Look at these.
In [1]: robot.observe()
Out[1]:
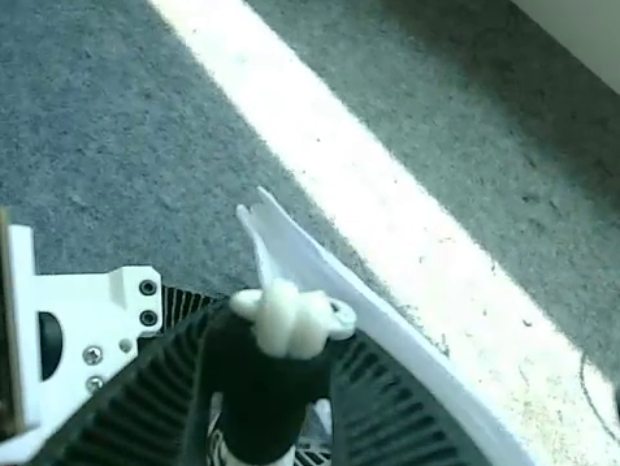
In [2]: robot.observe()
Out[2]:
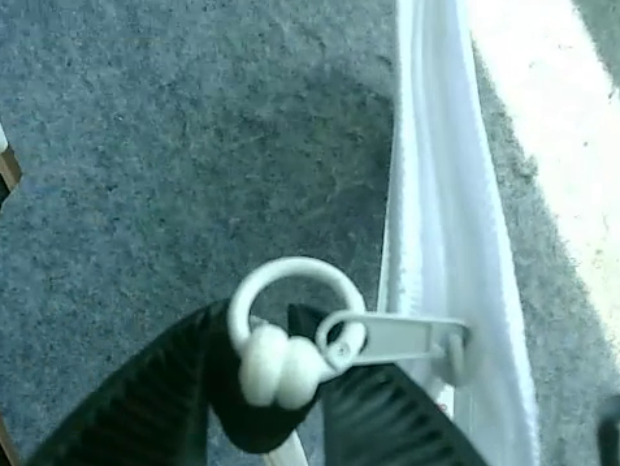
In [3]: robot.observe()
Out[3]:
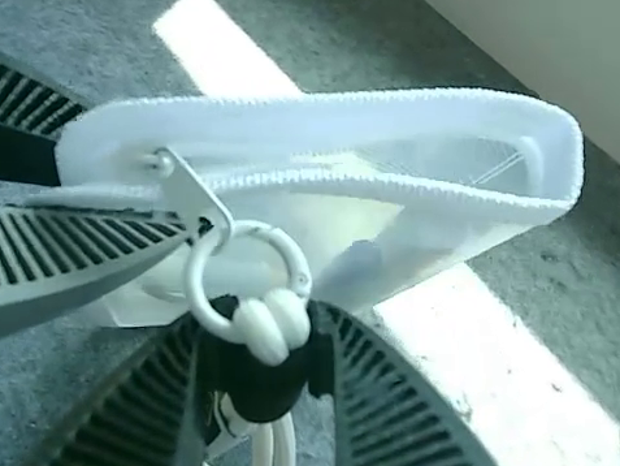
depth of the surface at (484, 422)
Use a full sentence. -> From the viewpoint of this photo, the surface at (484, 422) is 0.319 m away.
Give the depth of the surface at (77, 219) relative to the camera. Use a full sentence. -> The surface at (77, 219) is at a depth of 0.128 m.
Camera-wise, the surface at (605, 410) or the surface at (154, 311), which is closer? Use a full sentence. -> Of the surface at (605, 410) and the surface at (154, 311), the camera is closer to the surface at (154, 311).
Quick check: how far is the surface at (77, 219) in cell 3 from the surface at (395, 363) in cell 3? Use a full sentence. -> The surface at (77, 219) in cell 3 and the surface at (395, 363) in cell 3 sit about 0.075 m from each other.
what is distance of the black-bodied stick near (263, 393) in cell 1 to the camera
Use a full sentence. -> The z-distance from the camera to the black-bodied stick near (263, 393) in cell 1 is 0.109 m.
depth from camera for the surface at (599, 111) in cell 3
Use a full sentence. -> The depth of the surface at (599, 111) in cell 3 is 0.473 m.
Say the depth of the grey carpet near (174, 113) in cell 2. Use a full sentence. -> The camera is separated from the grey carpet near (174, 113) in cell 2 by 0.286 m.
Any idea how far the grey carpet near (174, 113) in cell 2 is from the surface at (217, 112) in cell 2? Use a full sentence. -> As the crow flies, the grey carpet near (174, 113) in cell 2 to the surface at (217, 112) in cell 2 is 0.021 m.
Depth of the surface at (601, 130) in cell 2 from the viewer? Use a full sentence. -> The depth of the surface at (601, 130) in cell 2 is 0.326 m.
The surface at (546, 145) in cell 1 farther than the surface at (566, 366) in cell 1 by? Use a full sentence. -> Along the optical axis, the surface at (546, 145) in cell 1 lies beyond the surface at (566, 366) in cell 1 by 0.065 m.
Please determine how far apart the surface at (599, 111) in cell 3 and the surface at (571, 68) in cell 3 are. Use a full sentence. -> In the real scene, the surface at (599, 111) in cell 3 and the surface at (571, 68) in cell 3 are separated by 0.042 m, point to point.
